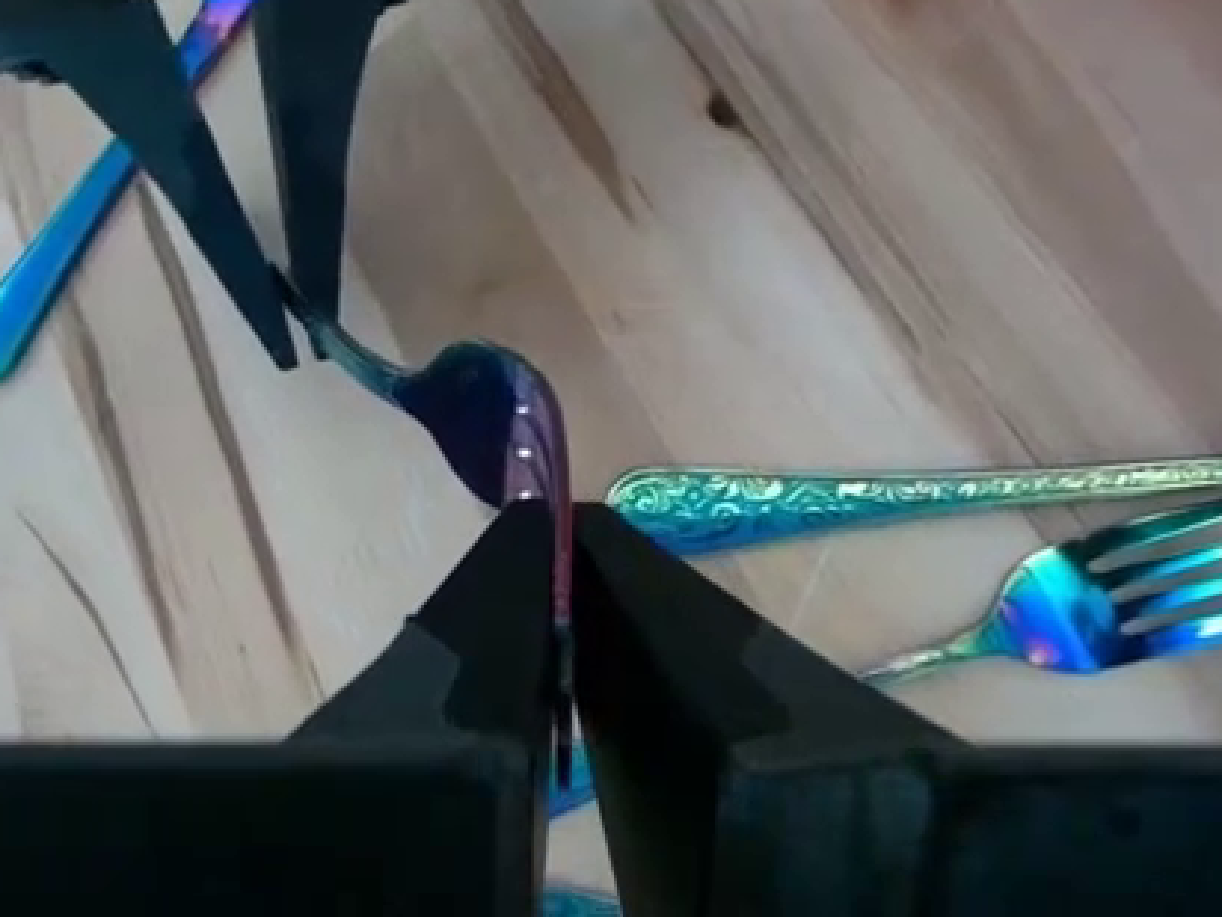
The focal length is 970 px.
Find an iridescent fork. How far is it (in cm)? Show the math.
Position in the image: (1101, 609)
Edges: (1097, 531), (1128, 664)
Span in pixels = sqrt((1128 - 1097)^2 + (664 - 531)^2) = 137 px
Physical span ≈ 2.4 cm
Depth = focal length * physical span / span in pixels = 970 * 2.4 / 137 = 17.0 cm
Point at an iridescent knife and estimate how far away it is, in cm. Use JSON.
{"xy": [7, 321], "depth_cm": 26.9}
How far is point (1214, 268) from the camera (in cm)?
18.4
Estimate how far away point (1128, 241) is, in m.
0.189
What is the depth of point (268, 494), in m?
0.236
